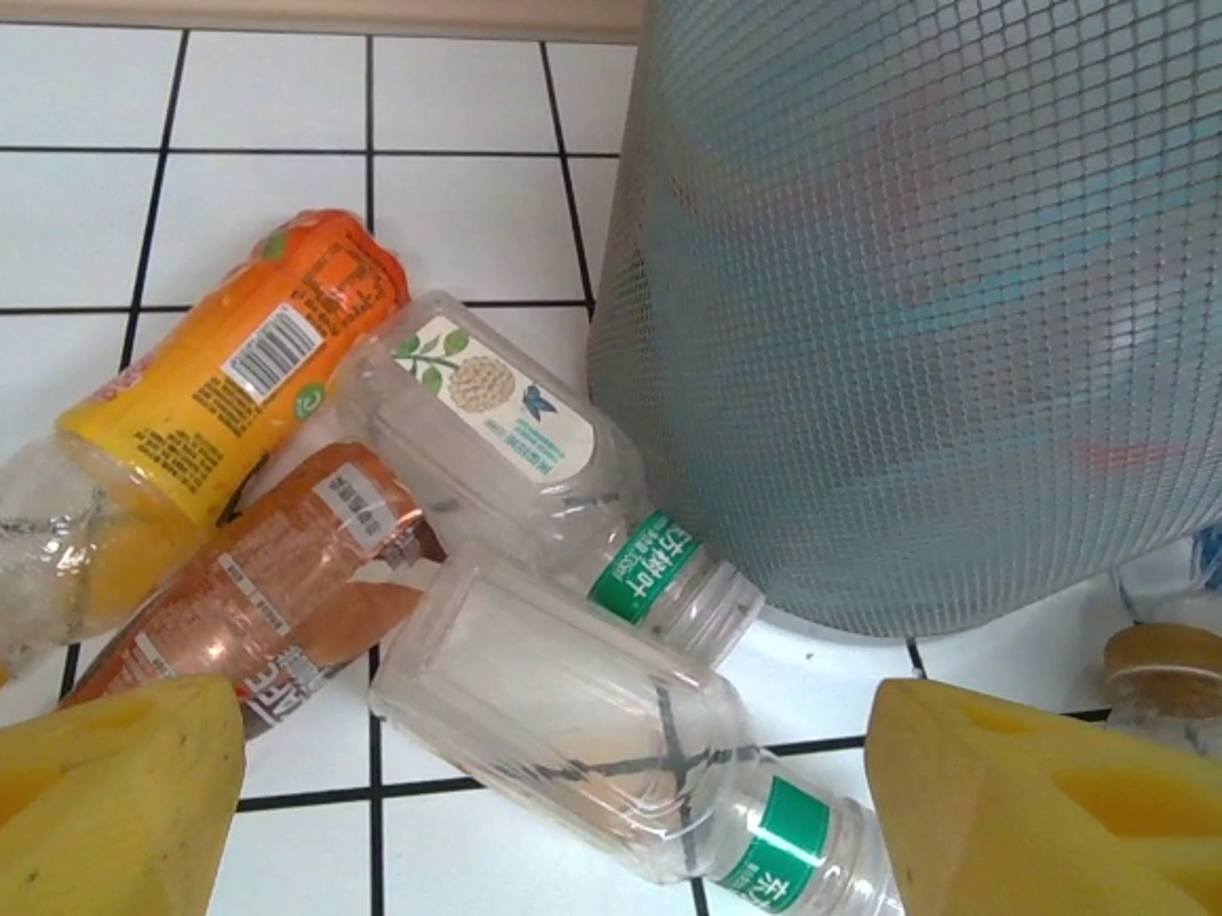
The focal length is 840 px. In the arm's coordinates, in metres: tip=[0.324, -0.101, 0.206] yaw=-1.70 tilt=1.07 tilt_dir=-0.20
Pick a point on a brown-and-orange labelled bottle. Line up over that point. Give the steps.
Brown-and-orange labelled bottle: at (290, 594)
Where the gripper would land: (462, 883)
Error right in the picture ≈ -0.056 m
Error up in the picture ≈ 0.067 m
Picture right, in the arm's axes = (cos(yaw), sin(yaw)) = (cos(-1.70), sin(-1.70)) = (-0.129, -0.992)
Picture up, in the arm's axes = (-sin(yaw), cos(yaw)) = (0.992, -0.129)
Move = error right × picture right + error up × picture up = -0.056 × (-0.129, -0.992) + 0.067 × (0.992, -0.129) = (0.074, 0.047) m
Goal = tip + move = (0.324, -0.101) + (0.074, 0.047) = (0.398, -0.054) m
Length of the move = √(0.074² + 0.047²) = 0.088 m
Lined up before the move (within 0.02 m)? 0.088 ≥ 0.02, so no
